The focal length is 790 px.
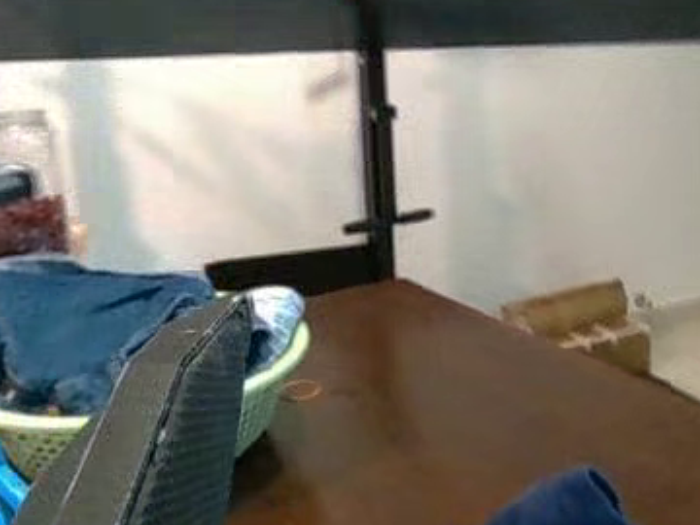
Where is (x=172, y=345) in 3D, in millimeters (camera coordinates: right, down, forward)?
(-20, 9, 95)

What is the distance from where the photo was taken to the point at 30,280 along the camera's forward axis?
78.6 cm

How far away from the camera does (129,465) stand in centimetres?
7.8

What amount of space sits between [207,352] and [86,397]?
577 millimetres

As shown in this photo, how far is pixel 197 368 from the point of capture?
0.295ft

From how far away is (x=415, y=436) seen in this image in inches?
27.12

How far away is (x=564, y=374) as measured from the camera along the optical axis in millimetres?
798

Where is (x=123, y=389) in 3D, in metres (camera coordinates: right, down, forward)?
(-0.024, 0.013, 0.087)

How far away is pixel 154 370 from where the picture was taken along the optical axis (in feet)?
0.294

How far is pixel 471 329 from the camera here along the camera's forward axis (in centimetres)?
93.6

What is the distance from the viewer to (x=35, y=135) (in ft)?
3.752

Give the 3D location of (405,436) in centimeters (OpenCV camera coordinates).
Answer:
(4.9, 14.9, 69.0)

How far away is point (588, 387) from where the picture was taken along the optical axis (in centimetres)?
76.3
